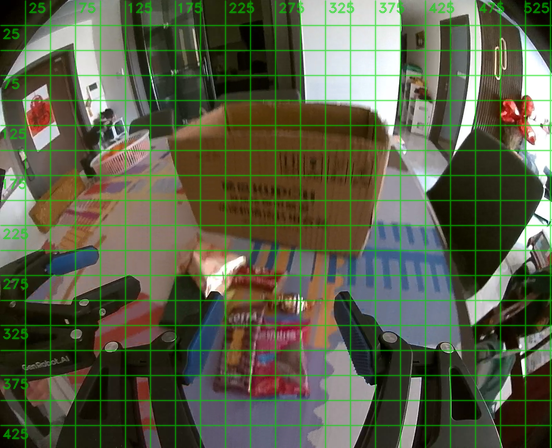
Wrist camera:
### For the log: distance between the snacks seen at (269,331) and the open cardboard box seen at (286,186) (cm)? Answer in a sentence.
The actual distance between the snacks seen at (269,331) and the open cardboard box seen at (286,186) is close to 14.0 centimeters.

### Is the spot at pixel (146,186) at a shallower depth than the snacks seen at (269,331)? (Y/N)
N

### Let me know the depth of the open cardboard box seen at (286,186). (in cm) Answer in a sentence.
The distance between the lens and the open cardboard box seen at (286,186) is 20.2 centimeters.

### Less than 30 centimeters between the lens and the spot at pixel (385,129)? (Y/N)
Y

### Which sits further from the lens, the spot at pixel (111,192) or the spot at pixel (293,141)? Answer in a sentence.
Between the spot at pixel (111,192) and the spot at pixel (293,141), the one that lies farther from the camera is the spot at pixel (111,192).

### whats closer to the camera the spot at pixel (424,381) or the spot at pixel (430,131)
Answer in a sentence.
Of the spot at pixel (430,131) and the spot at pixel (424,381), the one nearer the lens is the spot at pixel (424,381).

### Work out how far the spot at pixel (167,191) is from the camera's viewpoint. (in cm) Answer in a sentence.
From the lens, the spot at pixel (167,191) is about 40.9 centimeters away.

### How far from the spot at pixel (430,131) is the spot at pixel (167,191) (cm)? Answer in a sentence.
Measured point to point, the spot at pixel (167,191) and the spot at pixel (430,131) are 366.4 centimeters apart.

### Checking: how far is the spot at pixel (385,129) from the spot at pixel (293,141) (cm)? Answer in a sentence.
A straight line from the spot at pixel (385,129) to the spot at pixel (293,141) would be 9.1 centimeters long.

